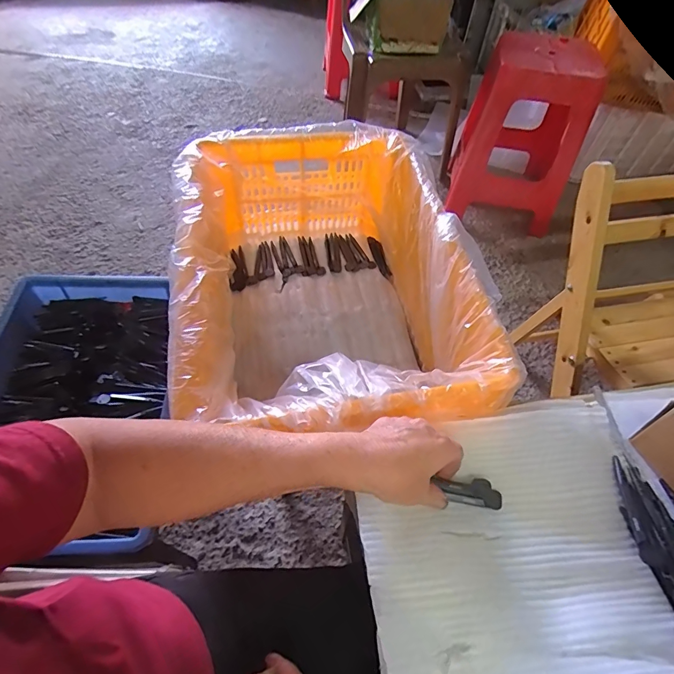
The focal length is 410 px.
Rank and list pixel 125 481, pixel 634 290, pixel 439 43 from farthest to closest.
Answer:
1. pixel 439 43
2. pixel 634 290
3. pixel 125 481

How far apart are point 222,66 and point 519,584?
2108 millimetres

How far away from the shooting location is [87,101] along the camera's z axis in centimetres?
163.7

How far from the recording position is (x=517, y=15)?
1488 mm

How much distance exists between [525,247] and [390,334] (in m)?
0.880

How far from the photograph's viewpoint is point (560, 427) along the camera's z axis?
15.89 inches

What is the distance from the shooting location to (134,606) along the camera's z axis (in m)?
0.326

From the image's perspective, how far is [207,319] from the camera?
17.39 inches

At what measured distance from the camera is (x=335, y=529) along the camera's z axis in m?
0.848

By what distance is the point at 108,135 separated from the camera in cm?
155.4

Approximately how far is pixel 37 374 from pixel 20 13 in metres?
1.836

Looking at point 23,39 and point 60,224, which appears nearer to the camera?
point 60,224

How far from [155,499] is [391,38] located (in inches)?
51.34

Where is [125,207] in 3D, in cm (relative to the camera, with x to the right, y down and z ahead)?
(-69.6, -42.6, 134.9)

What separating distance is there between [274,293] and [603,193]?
571mm

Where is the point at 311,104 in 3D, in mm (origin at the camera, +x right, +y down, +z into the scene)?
(-109, -976, 1727)

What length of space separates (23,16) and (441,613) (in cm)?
238.1

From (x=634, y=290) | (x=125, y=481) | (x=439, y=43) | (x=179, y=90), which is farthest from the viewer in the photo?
(x=179, y=90)

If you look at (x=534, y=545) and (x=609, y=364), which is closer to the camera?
(x=534, y=545)

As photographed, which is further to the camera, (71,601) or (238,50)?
(238,50)

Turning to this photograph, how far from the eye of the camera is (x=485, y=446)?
0.392 meters

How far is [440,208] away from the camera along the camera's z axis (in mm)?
565

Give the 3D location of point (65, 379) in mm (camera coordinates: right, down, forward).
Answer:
(-408, 64, 618)
